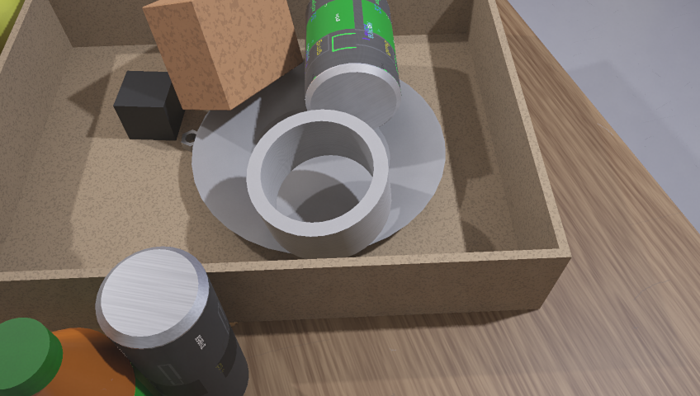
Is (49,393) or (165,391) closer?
(49,393)

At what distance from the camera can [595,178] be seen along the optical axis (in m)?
0.475

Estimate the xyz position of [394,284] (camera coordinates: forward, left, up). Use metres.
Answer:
(0.367, -0.029, -0.055)

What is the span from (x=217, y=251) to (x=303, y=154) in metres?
0.097

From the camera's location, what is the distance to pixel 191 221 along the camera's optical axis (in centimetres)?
45.0

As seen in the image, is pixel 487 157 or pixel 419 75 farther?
pixel 419 75

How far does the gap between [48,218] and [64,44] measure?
0.194m

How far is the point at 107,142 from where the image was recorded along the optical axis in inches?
19.59

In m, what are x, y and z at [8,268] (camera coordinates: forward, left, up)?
(0.428, 0.252, -0.052)

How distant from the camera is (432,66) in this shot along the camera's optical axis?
1.797 feet

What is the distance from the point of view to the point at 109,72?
0.548 metres

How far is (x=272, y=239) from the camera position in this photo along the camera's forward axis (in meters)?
0.420

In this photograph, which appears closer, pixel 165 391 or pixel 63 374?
pixel 63 374

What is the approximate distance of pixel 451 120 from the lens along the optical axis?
1.666 ft

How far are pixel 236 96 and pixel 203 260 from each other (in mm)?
127

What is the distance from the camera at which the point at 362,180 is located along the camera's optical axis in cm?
46.6

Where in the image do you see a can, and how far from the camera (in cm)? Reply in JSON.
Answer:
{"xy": [352, 59], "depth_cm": 41.8}

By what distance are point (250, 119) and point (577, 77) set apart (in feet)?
4.031
